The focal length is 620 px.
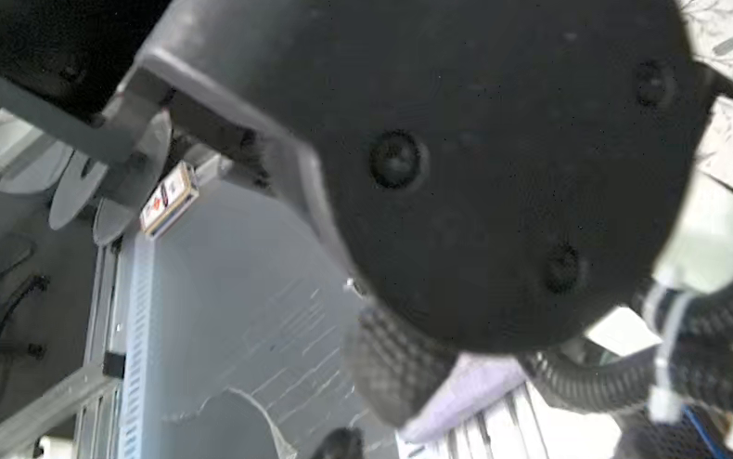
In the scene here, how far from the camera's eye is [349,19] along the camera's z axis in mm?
70

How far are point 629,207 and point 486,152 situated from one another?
2.4 cm

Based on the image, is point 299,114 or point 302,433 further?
point 302,433

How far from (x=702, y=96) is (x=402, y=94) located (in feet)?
0.152

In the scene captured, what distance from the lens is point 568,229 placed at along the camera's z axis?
0.082m

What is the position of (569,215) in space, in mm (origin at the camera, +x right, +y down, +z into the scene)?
(27, -2, 81)

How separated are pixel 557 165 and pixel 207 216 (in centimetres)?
85.1

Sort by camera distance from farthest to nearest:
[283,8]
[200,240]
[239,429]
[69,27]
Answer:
[200,240] > [239,429] > [69,27] > [283,8]

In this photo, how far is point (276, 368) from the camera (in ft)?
2.361

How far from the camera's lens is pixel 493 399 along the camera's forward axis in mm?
519

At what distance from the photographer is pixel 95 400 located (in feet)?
2.976

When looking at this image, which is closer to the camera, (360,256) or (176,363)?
(360,256)

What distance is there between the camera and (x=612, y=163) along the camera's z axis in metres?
0.081

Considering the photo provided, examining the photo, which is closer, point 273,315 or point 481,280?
point 481,280

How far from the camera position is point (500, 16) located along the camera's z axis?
0.241ft

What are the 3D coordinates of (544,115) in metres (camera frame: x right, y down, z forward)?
(0.023, -0.014, 0.078)

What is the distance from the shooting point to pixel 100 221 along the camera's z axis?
105.1 cm

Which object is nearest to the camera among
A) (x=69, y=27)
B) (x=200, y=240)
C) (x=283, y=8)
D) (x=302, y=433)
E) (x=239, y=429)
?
(x=283, y=8)

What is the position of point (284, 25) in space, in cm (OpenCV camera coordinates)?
(-0.9, -2.1, 6.8)

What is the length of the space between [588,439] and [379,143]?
46.4 cm

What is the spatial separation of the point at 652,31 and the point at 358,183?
0.045 metres

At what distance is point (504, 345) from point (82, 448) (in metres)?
0.902

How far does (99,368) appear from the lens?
2.921 ft
